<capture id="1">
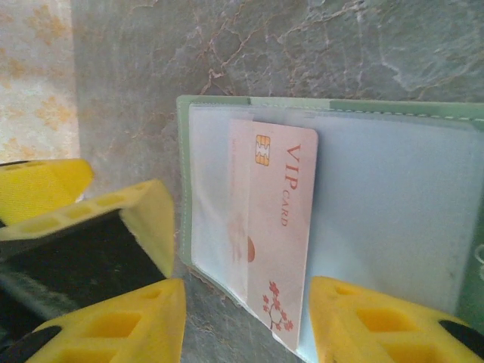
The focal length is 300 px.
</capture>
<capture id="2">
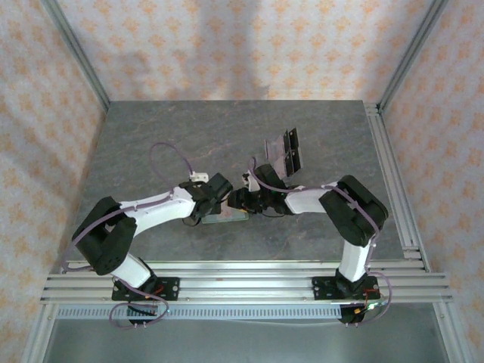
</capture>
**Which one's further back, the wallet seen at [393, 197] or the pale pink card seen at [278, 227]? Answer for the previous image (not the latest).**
pale pink card

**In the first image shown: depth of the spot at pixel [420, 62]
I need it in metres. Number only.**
0.077

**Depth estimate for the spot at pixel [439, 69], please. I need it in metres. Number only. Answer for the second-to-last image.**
0.074

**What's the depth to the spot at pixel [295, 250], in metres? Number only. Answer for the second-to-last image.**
0.113

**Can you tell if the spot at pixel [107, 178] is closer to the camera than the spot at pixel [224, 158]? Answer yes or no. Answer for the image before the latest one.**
No.

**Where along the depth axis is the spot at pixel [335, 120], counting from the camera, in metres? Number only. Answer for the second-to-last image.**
0.094

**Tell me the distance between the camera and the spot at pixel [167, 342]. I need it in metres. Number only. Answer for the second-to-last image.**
0.076

